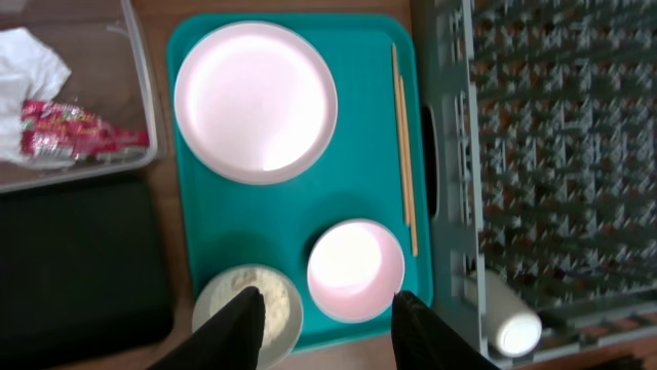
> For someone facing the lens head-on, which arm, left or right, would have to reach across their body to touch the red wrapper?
left
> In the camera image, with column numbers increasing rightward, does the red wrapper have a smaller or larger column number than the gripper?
smaller
